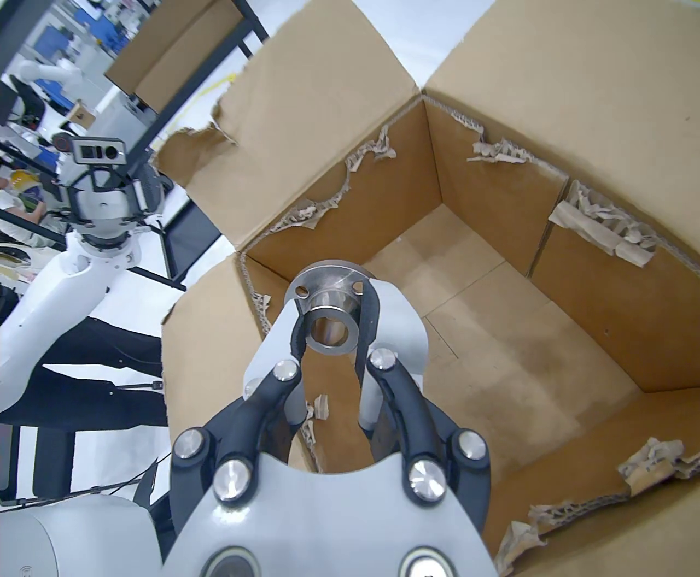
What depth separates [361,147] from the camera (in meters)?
0.239

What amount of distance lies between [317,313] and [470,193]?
0.240 metres

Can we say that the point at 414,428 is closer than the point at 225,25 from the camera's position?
Yes

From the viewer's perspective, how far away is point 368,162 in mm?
252

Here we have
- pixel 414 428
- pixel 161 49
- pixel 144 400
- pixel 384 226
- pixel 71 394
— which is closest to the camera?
pixel 414 428

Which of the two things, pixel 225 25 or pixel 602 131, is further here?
pixel 225 25

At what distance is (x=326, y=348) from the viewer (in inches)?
5.03

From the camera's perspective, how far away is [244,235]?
0.886 ft

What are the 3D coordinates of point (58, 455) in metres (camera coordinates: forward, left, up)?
(0.887, 0.984, -0.574)

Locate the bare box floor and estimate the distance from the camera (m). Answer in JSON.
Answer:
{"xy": [493, 339], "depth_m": 0.276}

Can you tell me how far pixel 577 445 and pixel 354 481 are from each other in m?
0.260

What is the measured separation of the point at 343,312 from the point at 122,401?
1073 millimetres

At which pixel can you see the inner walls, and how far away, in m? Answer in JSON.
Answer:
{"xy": [597, 235], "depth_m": 0.142}

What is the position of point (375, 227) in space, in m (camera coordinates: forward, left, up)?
(0.334, -0.051, 0.082)

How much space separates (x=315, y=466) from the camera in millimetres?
177

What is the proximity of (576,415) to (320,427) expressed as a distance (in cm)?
23.2

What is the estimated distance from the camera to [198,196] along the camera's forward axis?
26.5cm

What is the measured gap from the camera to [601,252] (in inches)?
6.20

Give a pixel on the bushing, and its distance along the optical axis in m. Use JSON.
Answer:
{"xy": [331, 321], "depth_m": 0.127}

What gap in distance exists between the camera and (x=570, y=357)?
23.8cm
